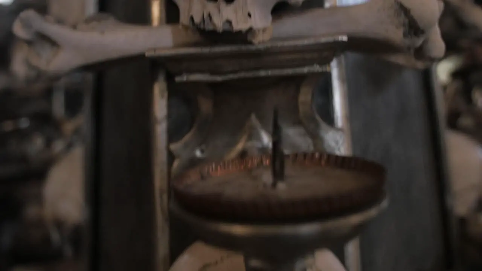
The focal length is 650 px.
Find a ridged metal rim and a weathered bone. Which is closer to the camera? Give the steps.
Ridged metal rim: pixel (277, 204), depth ≈ 43.0 cm
Weathered bone: pixel (87, 42), depth ≈ 62.7 cm
Compare the depths: 43.0 < 62.7
Closer to the camera: ridged metal rim
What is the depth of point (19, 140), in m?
0.82
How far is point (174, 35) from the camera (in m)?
0.63
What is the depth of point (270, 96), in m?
0.68
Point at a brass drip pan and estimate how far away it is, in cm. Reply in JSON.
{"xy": [285, 196], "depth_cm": 45.2}
